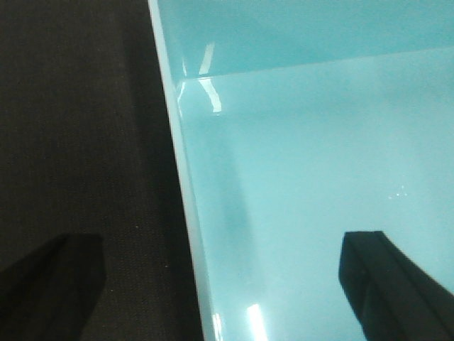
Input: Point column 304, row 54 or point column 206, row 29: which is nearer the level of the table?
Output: point column 304, row 54
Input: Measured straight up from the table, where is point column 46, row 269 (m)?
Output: 0.14 m
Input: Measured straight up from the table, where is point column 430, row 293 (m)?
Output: 0.16 m
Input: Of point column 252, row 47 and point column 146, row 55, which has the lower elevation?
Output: point column 146, row 55
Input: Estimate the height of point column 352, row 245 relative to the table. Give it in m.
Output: 0.14 m
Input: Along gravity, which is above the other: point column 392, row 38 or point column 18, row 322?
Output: point column 18, row 322
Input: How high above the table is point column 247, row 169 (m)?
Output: 0.00 m
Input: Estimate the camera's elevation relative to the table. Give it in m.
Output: 0.23 m
